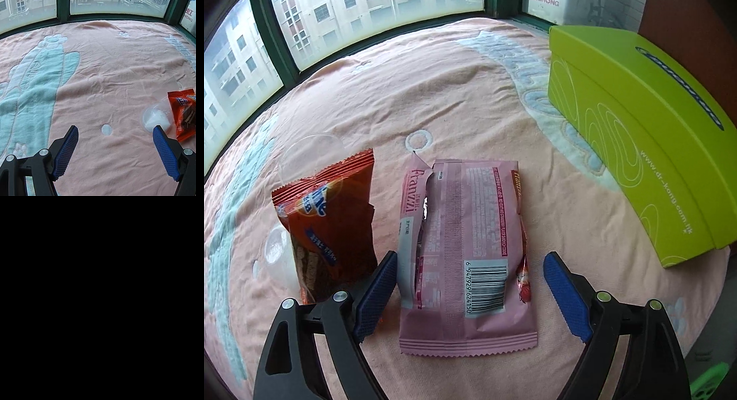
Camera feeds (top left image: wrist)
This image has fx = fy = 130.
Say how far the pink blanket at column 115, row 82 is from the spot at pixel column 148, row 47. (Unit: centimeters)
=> 21cm.
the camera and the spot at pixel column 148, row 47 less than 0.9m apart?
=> Yes.
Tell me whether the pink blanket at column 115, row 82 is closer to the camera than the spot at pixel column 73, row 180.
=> No.
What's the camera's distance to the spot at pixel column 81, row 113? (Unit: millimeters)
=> 235mm.
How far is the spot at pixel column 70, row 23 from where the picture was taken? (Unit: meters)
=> 0.44m.
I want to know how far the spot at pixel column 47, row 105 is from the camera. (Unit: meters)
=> 0.24m.
